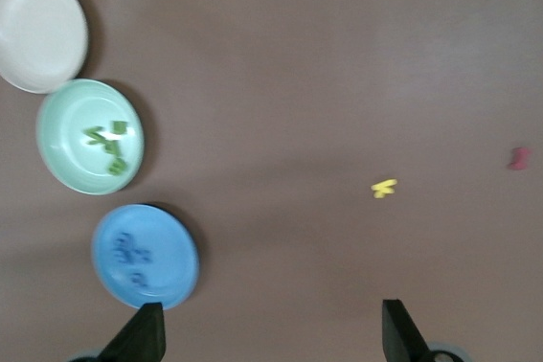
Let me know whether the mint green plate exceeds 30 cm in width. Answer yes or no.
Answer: No
